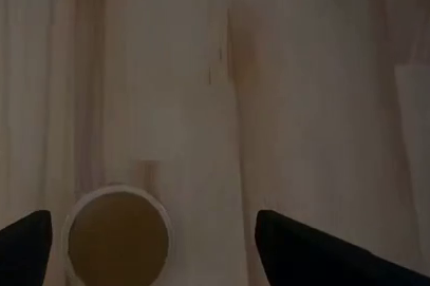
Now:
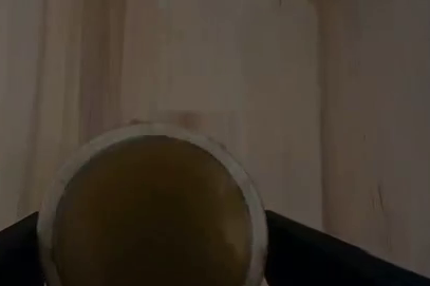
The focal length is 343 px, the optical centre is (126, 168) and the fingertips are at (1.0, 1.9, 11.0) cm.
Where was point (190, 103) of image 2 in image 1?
[151, 152]
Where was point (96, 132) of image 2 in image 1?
[87, 177]
